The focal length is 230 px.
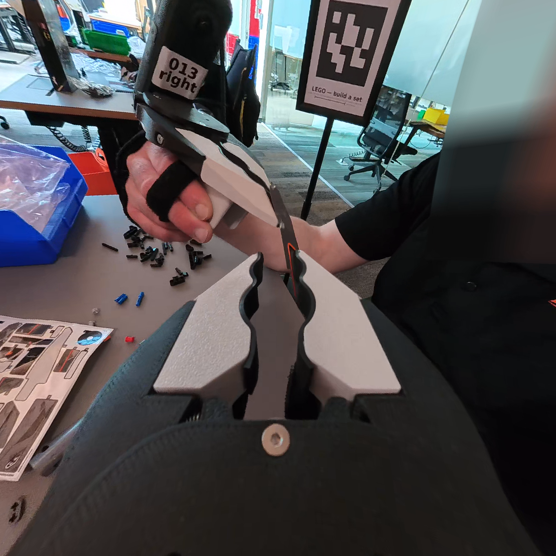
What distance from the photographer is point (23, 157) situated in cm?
37.9

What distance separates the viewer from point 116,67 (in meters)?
1.759

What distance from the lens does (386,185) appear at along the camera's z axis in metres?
2.879

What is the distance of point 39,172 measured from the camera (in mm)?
382

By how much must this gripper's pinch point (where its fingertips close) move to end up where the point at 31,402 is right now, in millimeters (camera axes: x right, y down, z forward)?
(-247, 140, 82)

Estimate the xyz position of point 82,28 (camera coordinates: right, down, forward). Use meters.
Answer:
(-1.530, -1.959, 1.830)

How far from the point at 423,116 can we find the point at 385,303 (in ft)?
10.517

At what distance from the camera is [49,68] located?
3.790ft

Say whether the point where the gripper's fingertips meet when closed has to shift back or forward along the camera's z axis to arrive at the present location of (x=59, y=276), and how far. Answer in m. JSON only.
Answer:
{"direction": "forward", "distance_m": 0.200}

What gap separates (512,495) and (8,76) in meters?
5.791

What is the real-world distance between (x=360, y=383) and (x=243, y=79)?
84.58 inches

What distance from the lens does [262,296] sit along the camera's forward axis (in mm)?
391

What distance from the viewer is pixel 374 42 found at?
61.0 centimetres

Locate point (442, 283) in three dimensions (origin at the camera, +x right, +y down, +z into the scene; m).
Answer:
(0.235, 0.007, 0.332)

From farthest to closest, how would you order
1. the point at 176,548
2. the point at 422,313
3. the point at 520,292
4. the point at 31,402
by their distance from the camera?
the point at 422,313 → the point at 520,292 → the point at 31,402 → the point at 176,548

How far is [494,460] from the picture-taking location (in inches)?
11.17

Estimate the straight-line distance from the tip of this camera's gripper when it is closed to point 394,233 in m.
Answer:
0.320

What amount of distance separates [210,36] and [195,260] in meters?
0.291

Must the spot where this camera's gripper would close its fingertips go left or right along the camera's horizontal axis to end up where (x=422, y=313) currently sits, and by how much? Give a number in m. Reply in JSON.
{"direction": "right", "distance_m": 0.216}

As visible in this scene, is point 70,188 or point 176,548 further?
point 70,188

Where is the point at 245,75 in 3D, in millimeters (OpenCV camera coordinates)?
(-227, -1423, 1637)

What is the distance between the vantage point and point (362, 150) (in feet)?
12.109

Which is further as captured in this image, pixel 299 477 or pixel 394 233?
pixel 394 233

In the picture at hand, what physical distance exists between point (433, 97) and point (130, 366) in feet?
6.989

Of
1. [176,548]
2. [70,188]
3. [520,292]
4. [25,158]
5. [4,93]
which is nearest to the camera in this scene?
[176,548]

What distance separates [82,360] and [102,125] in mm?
1475

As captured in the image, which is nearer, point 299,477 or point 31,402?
point 299,477
